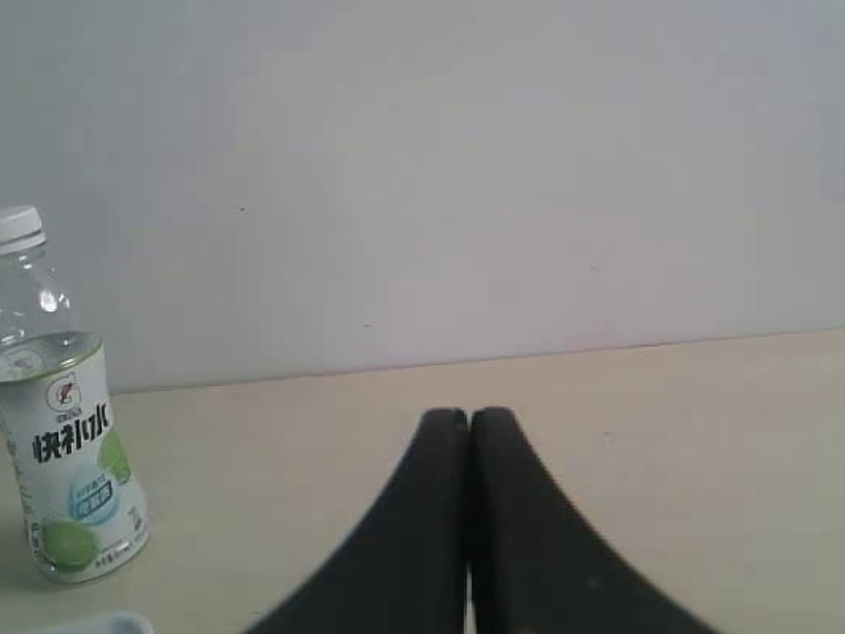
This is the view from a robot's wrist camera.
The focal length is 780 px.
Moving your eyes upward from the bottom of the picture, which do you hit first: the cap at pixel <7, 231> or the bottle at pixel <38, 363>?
the bottle
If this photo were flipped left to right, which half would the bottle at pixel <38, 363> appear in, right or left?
right
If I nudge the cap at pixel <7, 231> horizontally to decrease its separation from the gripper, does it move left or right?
right
